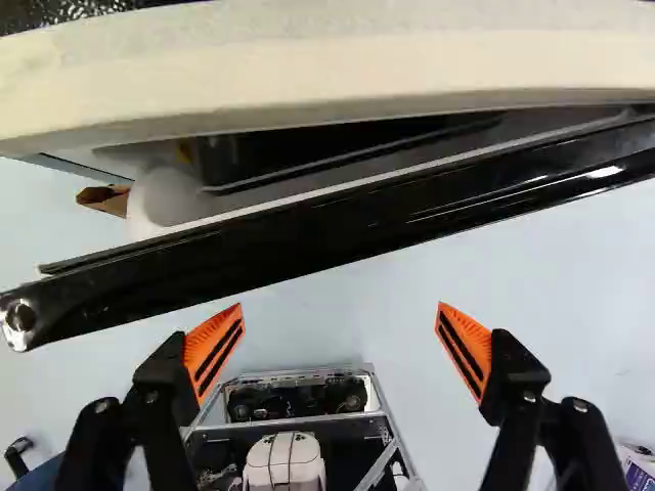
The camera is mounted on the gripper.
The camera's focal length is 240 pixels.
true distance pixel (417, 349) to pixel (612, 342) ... 88.3 cm.
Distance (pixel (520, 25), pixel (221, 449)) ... 84.8 cm.
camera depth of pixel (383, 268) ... 94.8 cm.
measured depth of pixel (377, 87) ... 11.9 cm.
